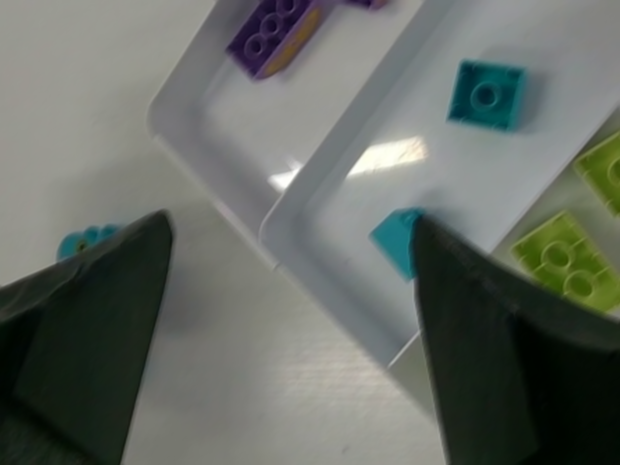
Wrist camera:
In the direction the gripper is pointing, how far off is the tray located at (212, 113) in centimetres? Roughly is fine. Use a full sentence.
For the fingertips to be even with the tray located at (212, 113), the arm must advance 18 cm.

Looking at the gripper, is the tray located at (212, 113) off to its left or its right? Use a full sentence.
Relative to my fingers, the tray located at (212, 113) is on my left.

